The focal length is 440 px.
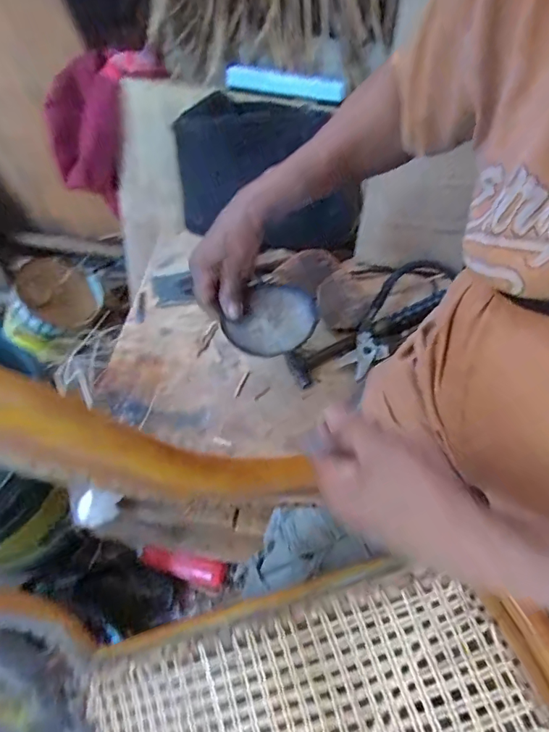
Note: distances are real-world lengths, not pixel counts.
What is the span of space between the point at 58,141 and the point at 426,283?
642 millimetres

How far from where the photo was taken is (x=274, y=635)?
357mm

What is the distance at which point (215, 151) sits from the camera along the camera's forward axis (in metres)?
0.62

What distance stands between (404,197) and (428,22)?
287 millimetres

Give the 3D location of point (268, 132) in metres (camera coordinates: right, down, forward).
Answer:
(-0.009, -0.329, 0.623)

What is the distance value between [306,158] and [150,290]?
309mm

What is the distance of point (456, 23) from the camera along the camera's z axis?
0.28 metres

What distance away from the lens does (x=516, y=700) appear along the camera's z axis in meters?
0.30

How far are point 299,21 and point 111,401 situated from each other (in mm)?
587

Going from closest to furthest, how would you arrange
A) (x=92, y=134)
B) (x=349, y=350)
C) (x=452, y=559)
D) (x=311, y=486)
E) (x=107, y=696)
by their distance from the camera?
(x=452, y=559) → (x=311, y=486) → (x=107, y=696) → (x=349, y=350) → (x=92, y=134)

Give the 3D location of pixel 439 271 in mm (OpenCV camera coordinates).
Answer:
(241, -138, 645)

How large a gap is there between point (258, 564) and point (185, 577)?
33.2cm

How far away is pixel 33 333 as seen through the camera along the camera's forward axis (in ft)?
2.82

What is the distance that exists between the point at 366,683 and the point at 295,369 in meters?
0.34

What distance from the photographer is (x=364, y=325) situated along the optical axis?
1.928 feet

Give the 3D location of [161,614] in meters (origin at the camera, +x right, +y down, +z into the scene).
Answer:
(-0.177, 0.387, 0.686)

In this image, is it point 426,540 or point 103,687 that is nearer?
point 426,540

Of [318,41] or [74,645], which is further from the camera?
[318,41]

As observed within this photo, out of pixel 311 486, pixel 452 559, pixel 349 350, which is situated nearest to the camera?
pixel 452 559

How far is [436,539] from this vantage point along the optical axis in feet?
0.83

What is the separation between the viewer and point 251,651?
1.172 ft

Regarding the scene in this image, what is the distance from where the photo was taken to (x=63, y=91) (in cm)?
65.1

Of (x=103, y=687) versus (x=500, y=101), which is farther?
(x=103, y=687)
